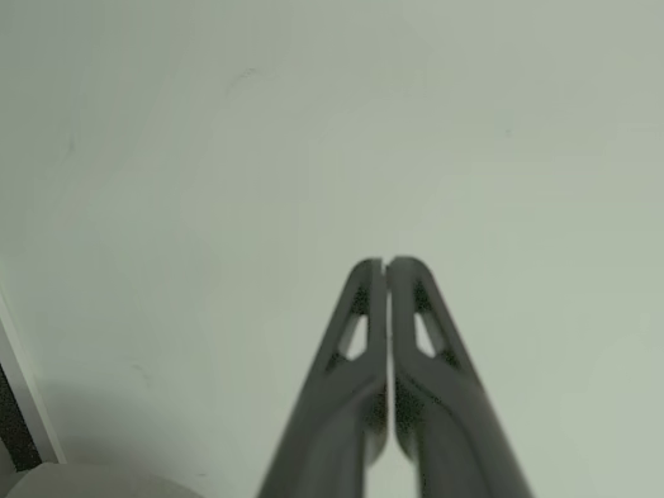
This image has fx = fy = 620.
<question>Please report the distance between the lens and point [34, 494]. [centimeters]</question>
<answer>68.4</answer>
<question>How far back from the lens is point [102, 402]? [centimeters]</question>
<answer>80.5</answer>
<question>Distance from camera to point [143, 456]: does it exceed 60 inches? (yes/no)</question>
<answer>no</answer>
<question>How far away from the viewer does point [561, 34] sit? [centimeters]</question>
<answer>51.0</answer>
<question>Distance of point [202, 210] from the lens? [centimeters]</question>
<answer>63.7</answer>
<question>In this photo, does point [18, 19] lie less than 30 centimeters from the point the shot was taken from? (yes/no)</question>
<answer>no</answer>
